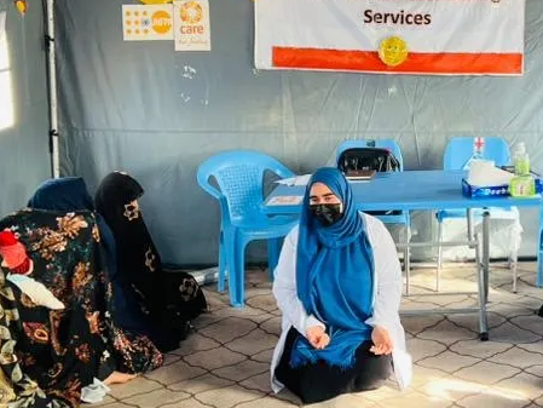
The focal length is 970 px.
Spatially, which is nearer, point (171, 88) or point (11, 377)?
point (11, 377)

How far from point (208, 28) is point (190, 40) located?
0.12 m

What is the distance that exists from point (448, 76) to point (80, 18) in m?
2.09

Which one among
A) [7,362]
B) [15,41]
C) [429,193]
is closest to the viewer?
[7,362]

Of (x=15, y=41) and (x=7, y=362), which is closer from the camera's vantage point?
(x=7, y=362)

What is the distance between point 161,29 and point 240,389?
2311 millimetres

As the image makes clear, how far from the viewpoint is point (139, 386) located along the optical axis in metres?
4.16

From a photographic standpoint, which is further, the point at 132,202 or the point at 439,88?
the point at 439,88

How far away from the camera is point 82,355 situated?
396 centimetres

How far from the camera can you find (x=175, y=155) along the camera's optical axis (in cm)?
567

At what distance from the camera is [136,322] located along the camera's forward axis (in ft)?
14.7

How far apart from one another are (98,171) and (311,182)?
220 centimetres

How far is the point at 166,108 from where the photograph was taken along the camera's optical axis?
5619mm

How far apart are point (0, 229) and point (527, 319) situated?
8.34 ft

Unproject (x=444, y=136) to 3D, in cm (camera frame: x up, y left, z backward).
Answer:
(39, -100, -553)

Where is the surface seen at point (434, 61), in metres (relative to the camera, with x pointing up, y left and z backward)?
(0.81, -0.92, -5.39)

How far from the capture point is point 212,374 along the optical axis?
425 centimetres

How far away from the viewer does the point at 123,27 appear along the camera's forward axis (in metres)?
5.52

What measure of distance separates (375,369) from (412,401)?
0.20 metres

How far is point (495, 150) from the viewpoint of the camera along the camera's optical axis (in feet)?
17.8

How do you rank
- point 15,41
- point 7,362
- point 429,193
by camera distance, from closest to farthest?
point 7,362
point 429,193
point 15,41

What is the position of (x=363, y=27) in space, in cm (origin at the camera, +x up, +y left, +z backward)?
(99, -52, -539)

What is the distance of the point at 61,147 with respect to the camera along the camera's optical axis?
5.75 m
